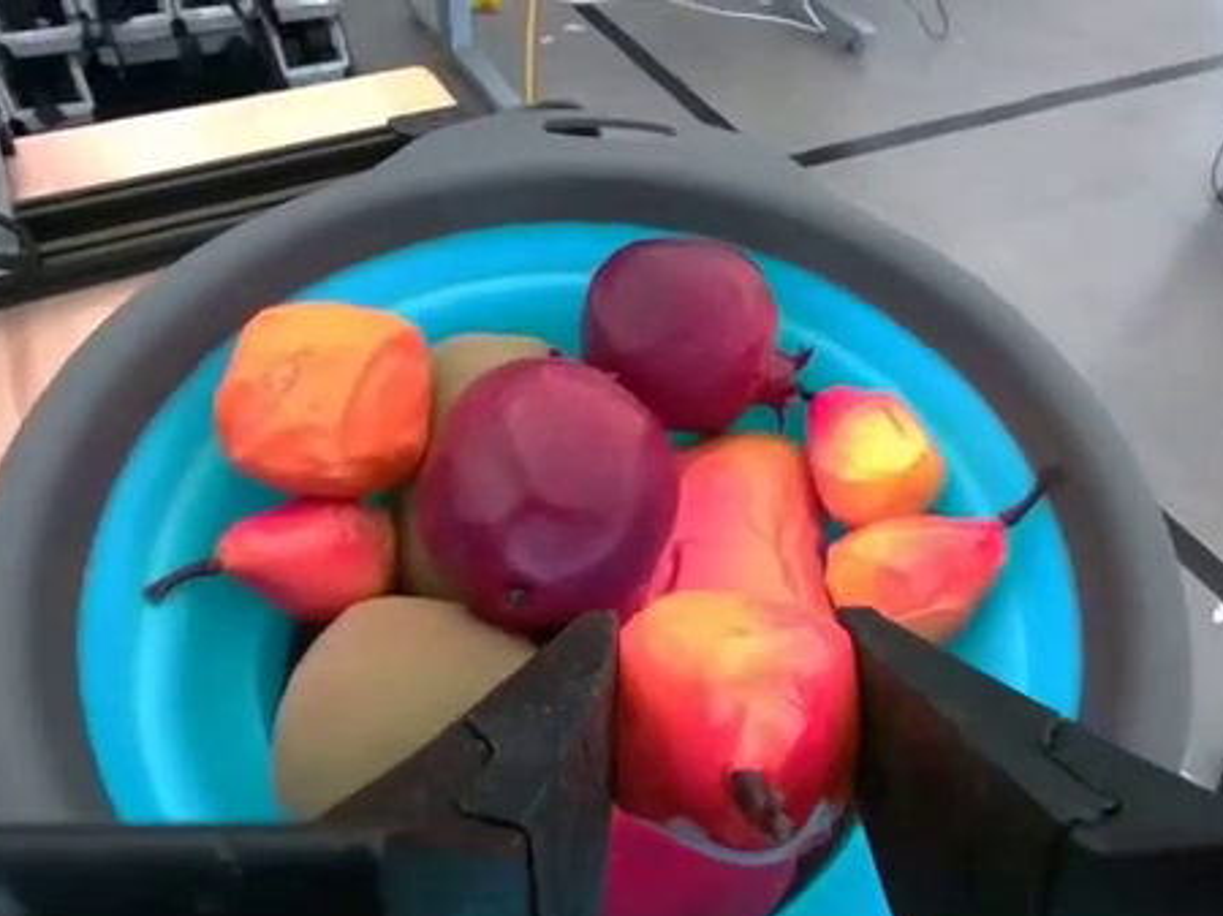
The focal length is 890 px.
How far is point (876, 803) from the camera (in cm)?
9.0
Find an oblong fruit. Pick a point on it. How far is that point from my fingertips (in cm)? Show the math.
Where the fingertips would meet: pixel (722, 646), depth ≈ 10.9 cm
Oblong fruit: pixel (735, 678), depth ≈ 8.8 cm
Ahead = object depth − fingertip depth = 8.8 − 10.9 = -2.1 cm
Right of the fingertips ≈ -0.1 cm
Down from the fingertips ≈ 0.0 cm
Total distance = √(ahead² + right² + down²) = √((-2.1)² + (-0.1)² + 0.0²) = 2.1 cm
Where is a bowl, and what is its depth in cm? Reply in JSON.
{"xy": [36, 544], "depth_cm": 13.9}
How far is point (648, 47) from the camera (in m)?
2.69
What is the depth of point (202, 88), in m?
1.97
